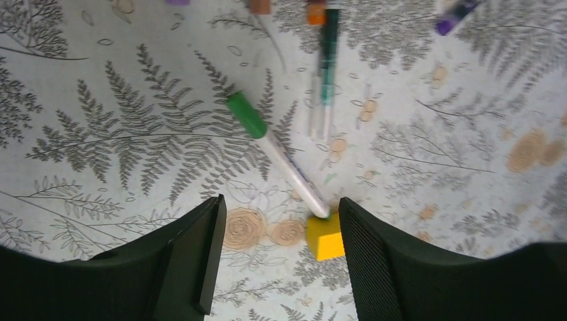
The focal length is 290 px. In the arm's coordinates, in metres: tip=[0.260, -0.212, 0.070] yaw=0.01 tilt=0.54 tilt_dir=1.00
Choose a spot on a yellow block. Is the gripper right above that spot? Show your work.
Yellow block: pixel (323, 237)
Where the gripper would land: (254, 156)
Gap right in the image: about 0.045 m
Gap up in the image: about -0.061 m
Image right, in the arm's axes = (cos(yaw), sin(yaw)) = (cos(0.01), sin(0.01)) = (1.000, 0.010)
Image up, in the arm's axes = (-sin(yaw), cos(yaw)) = (-0.010, 1.000)
Move = gap right * image right + gap up * image up = 0.045 * (1.000, 0.010) + (-0.061) * (-0.010, 1.000) = (0.046, -0.061) m
Goal = tip + move = (0.260, -0.212) + (0.046, -0.061) = (0.306, -0.273) m
Length of the move = sqrt(0.046^2 + (-0.061)^2) = 0.076 m
Lined up (within 0.02 m)? 0.076 >= 0.02, so no
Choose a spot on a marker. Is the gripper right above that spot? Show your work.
Marker: pixel (245, 113)
Where the gripper would land: (254, 156)
Gap right in the image: about -0.007 m
Gap up in the image: about 0.033 m
Image right, in the arm's axes = (cos(yaw), sin(yaw)) = (cos(0.01), sin(0.01)) = (1.000, 0.010)
Image up, in the arm's axes = (-sin(yaw), cos(yaw)) = (-0.010, 1.000)
Move = gap right * image right + gap up * image up = -0.007 * (1.000, 0.010) + 0.033 * (-0.010, 1.000) = (-0.007, 0.033) m
Goal = tip + move = (0.260, -0.212) + (-0.007, 0.033) = (0.253, -0.179) m
Length of the move = sqrt((-0.007)^2 + 0.033^2) = 0.034 m
Lined up (within 0.02 m)? 0.034 >= 0.02, so no
